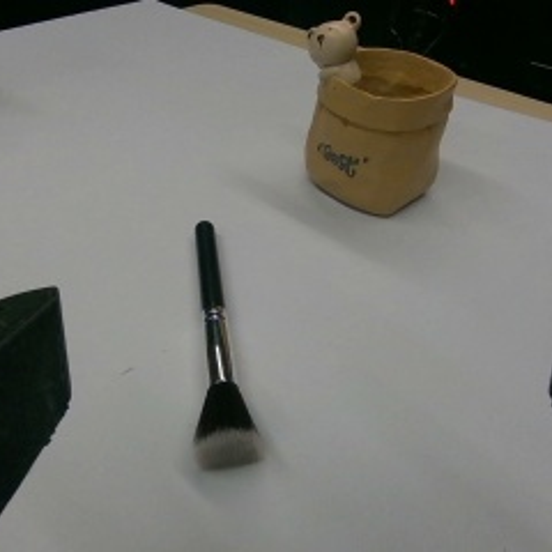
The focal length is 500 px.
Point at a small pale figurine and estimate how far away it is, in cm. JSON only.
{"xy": [332, 37], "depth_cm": 27.0}
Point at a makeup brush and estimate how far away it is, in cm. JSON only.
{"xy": [228, 435], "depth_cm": 18.1}
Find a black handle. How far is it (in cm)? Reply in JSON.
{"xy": [210, 286], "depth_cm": 25.3}
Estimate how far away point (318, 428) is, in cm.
20.5
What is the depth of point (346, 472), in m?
0.191
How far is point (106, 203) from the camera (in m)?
0.325
